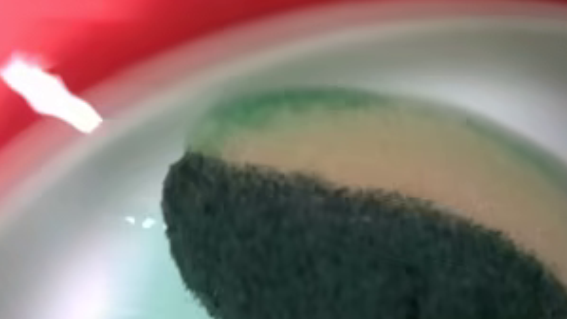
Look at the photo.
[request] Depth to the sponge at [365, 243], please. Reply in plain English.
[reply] About 8.8 cm from the camera.
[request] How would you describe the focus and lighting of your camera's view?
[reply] The view is blurry and soft, with bright glare in places.
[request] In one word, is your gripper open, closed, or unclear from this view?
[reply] Unclear
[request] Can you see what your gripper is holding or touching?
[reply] No, none of my gripper is visible in this view, so I can't tell what it is holding or touching.
